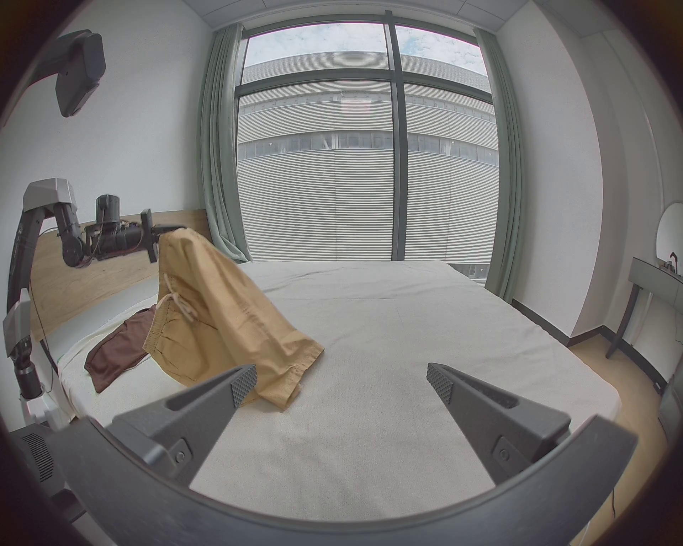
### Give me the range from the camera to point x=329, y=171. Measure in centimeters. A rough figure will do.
139 cm from the camera.

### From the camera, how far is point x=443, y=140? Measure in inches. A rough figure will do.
The depth is 47 in.

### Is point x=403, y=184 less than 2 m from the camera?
yes

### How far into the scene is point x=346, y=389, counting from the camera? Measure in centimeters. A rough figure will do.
Roughly 37 cm.

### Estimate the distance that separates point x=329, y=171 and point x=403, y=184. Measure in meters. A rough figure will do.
Around 0.60 m, point to point.

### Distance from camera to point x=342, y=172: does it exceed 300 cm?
no

